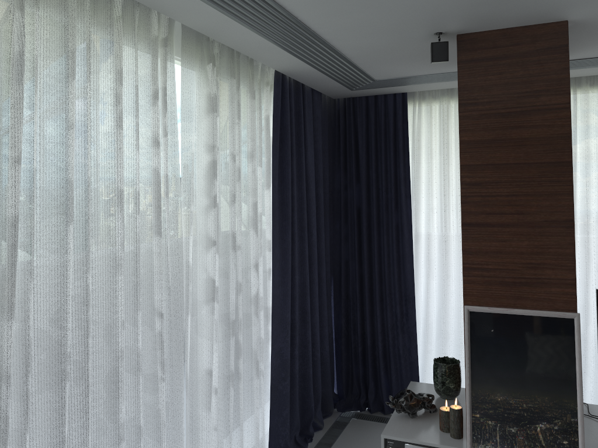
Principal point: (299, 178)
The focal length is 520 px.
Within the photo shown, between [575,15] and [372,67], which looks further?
[372,67]

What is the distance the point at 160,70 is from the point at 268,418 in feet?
7.33

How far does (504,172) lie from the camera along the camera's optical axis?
8.14ft

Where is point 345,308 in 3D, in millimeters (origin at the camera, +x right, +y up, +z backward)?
(382, -1078, -4247)

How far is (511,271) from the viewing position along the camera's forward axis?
2459mm

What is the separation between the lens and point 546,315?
2.38 metres

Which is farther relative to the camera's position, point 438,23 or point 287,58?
point 287,58

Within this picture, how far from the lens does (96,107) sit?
197 centimetres

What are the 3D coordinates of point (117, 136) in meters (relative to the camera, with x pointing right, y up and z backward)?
(-0.70, 0.16, -1.97)

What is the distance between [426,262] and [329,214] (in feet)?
2.83

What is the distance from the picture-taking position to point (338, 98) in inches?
168

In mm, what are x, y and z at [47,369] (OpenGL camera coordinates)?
(-834, -636, -1712)

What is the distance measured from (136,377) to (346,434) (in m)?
2.23

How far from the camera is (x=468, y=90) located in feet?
8.38

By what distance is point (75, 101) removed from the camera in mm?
1794

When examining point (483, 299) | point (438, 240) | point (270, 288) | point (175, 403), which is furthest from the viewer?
point (438, 240)

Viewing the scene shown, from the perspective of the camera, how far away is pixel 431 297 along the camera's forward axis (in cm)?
409

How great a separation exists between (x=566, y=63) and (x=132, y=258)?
2.12 meters

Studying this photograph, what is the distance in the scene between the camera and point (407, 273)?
4.05m

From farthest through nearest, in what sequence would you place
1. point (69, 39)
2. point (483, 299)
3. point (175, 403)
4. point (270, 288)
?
point (270, 288)
point (483, 299)
point (175, 403)
point (69, 39)

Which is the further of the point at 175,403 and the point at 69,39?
the point at 175,403

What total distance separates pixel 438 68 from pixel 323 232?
4.91 ft

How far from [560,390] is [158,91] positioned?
224 centimetres
